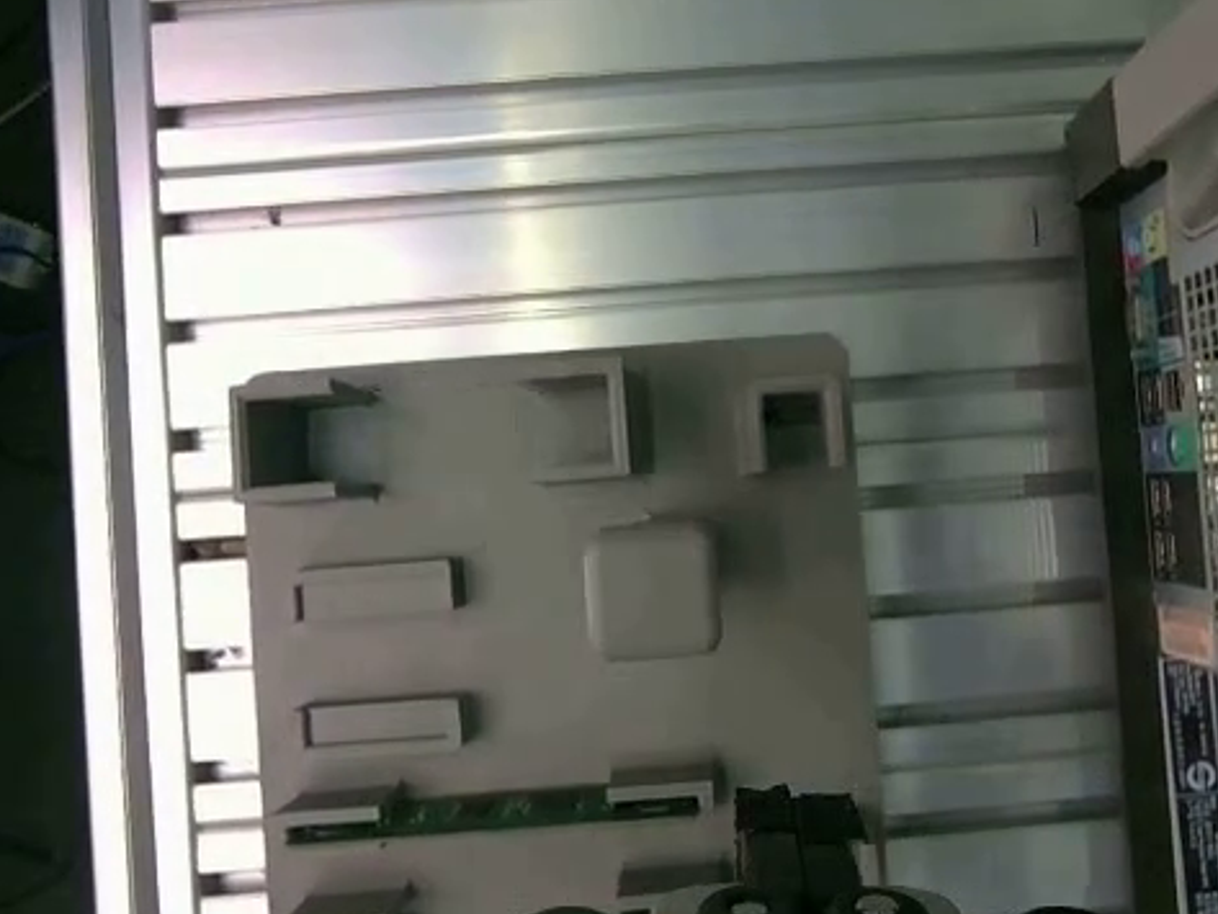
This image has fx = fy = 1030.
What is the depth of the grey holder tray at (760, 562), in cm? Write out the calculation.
Actual size ≈ 21.8 cm
Edges: (252, 677), (868, 626)
Size in pixels = √((868 − 252)² + (677 − 626)²) = 618 px
Distance from the camera = focal length × actual size / size in pixels = 1030 × 21.8 / 618 = 36.3 cm
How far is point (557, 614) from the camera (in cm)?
36.0
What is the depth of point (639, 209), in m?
0.374
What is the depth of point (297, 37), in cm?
37.4
